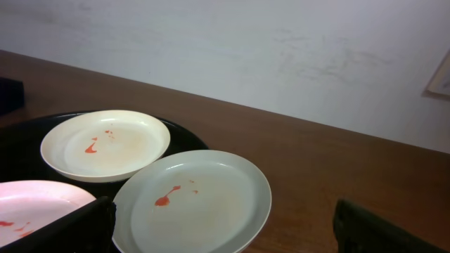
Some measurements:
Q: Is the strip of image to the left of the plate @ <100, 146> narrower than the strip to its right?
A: yes
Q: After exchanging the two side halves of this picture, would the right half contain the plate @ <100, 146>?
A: yes
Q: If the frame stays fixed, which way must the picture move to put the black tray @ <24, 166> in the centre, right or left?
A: right
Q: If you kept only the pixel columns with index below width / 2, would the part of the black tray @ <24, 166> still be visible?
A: yes
